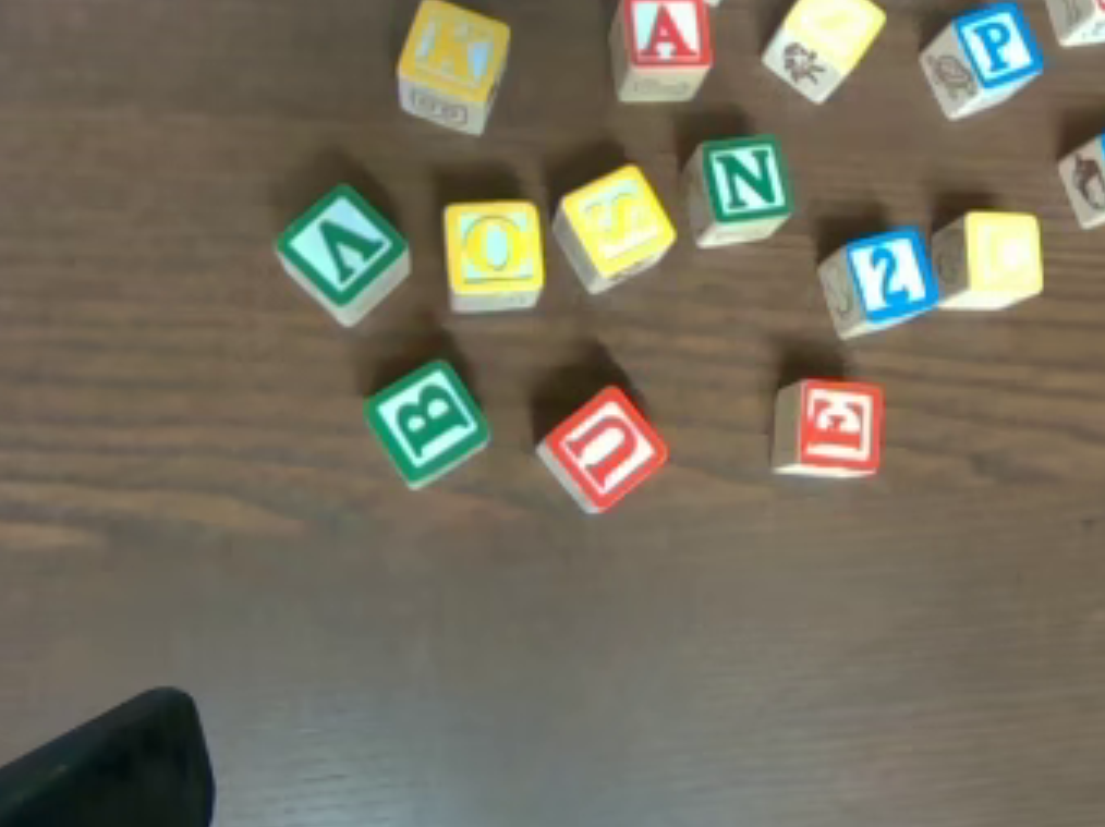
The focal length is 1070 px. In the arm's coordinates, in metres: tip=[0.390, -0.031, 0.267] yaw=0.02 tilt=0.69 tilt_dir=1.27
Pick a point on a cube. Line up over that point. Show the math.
Cube: at (344, 250)
Where the gripper would land: (495, 628)
Gap right in the picture: about -0.056 m
Gap up in the picture: about 0.117 m
Picture right, in the arm's axes = (cos(yaw), sin(yaw)) = (cos(0.02), sin(0.02)) = (1.000, 0.020)
Picture up, in the arm's axes = (-sin(yaw), cos(yaw)) = (-0.020, 1.000)
Move = gap right * picture right + gap up * picture up = -0.056 * (1.000, 0.020) + 0.117 * (-0.020, 1.000) = (-0.058, 0.116) m
Goal = tip + move = (0.390, -0.031) + (-0.058, 0.116) = (0.332, 0.085) m
Distance to move = sqrt((-0.058)^2 + 0.116^2) = 0.130 m
Lined up already (within 0.02 m)? 0.130 >= 0.02, so no
